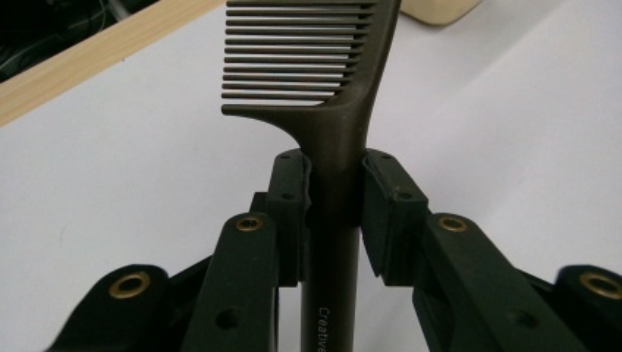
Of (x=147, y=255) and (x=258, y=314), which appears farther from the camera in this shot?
(x=147, y=255)

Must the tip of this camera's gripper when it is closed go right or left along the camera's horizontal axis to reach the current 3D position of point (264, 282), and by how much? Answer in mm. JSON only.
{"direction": "left", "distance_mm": 18}

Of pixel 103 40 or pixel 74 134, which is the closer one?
pixel 74 134

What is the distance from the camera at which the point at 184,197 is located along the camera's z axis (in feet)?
0.682

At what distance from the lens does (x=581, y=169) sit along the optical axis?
191mm

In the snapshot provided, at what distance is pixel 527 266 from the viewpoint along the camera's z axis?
6.57 inches

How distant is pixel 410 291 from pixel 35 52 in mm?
1821

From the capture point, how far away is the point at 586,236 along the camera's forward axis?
0.562 ft

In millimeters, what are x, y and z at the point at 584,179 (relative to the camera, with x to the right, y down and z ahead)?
(162, 2, 187)

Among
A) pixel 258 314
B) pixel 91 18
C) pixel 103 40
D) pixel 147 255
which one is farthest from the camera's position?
pixel 91 18

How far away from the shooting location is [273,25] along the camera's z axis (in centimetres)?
9.8

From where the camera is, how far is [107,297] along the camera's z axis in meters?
0.057

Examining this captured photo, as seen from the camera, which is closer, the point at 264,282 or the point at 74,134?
the point at 264,282

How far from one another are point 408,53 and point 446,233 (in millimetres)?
218

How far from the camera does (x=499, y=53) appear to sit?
0.796ft

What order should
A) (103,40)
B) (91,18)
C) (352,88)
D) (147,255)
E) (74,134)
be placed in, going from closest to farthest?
(352,88), (147,255), (74,134), (103,40), (91,18)

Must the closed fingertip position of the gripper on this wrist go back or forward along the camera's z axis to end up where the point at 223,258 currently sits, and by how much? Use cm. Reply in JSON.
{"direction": "back", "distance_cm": 4.8}

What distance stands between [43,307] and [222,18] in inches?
10.36

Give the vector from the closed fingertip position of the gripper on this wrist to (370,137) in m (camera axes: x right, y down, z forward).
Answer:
(0.030, -0.029, 0.106)

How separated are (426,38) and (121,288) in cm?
27.2

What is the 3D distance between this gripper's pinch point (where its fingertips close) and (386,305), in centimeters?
8.9

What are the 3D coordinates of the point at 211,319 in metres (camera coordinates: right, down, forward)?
(-0.016, 0.023, 0.050)

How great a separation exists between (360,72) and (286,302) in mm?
127

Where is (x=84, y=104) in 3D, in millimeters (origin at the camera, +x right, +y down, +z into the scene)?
(-187, -59, 260)

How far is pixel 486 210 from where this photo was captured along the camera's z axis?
0.184 m

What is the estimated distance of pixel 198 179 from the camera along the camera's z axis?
0.699 ft

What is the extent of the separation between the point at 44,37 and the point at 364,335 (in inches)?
68.88
